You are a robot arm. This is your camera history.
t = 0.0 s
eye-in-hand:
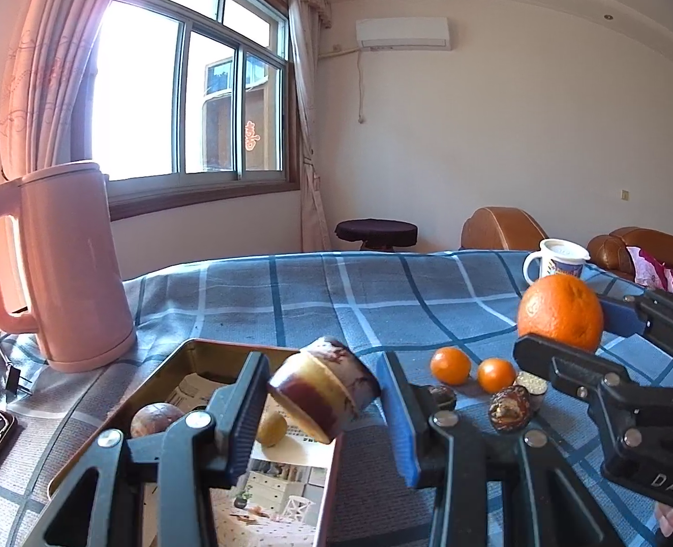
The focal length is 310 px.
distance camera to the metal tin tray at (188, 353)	25.5 centimetres.
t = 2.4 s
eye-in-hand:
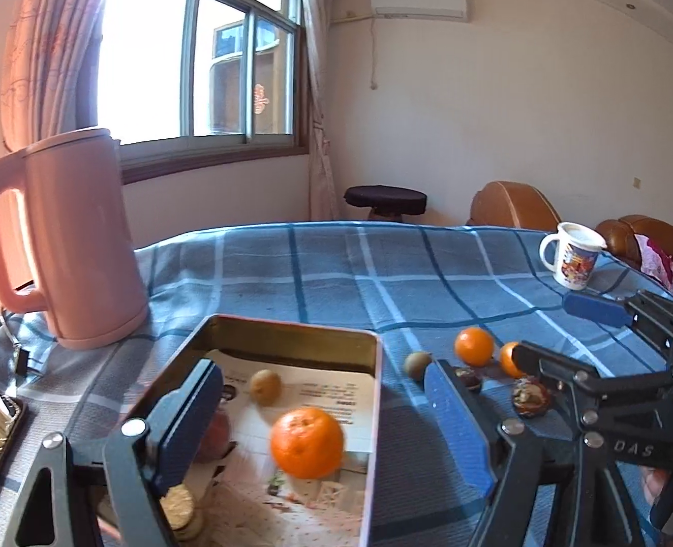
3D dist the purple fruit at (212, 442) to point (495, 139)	261.1 centimetres.
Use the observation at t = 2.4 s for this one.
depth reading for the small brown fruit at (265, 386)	21.9 centimetres.
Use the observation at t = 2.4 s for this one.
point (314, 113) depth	218.5 centimetres.
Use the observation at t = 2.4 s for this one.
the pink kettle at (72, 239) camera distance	22.5 centimetres.
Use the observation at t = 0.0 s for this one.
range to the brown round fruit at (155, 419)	15.2 centimetres.
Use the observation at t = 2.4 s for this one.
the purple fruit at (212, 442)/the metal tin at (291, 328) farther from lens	The metal tin.
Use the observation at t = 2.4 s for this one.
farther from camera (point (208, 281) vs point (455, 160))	Point (455, 160).
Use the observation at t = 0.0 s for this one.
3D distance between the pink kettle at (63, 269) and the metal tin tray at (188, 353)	17.3 centimetres.
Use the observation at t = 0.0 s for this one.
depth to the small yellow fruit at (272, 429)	19.5 centimetres.
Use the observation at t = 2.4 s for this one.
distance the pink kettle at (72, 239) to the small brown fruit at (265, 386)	24.0 centimetres.
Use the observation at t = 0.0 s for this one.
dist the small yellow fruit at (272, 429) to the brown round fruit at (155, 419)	8.1 centimetres.
